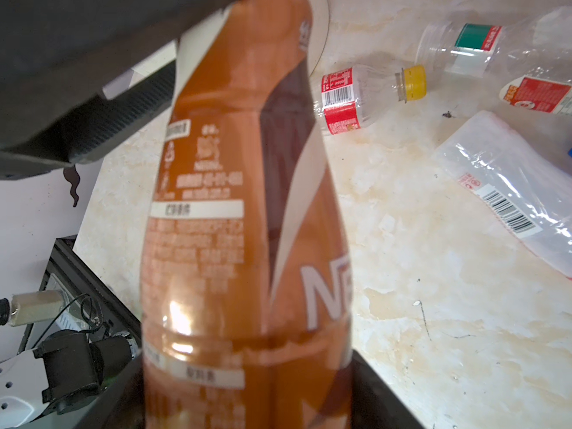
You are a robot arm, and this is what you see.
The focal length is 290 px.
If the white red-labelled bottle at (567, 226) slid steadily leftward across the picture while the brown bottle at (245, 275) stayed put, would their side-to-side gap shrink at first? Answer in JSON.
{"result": "yes"}
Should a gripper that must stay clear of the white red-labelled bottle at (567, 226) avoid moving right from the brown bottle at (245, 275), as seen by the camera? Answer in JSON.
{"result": "yes"}
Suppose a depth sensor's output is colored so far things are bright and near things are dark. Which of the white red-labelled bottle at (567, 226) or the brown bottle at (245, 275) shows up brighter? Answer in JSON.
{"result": "the white red-labelled bottle"}
